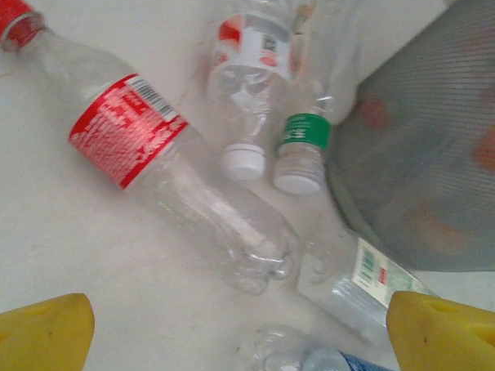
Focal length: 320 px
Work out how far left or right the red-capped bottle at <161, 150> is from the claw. Left by 4.5 centimeters
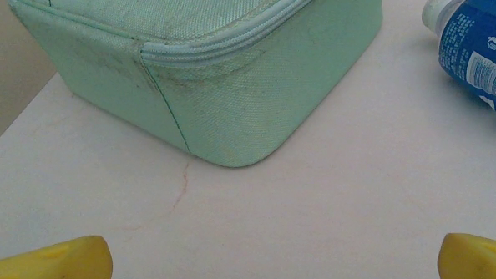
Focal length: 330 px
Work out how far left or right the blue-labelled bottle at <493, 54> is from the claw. Right by 12.0 centimeters
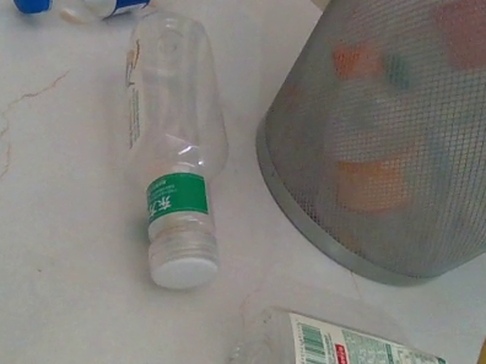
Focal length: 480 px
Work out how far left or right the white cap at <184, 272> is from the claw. Left by 2.6 centimeters
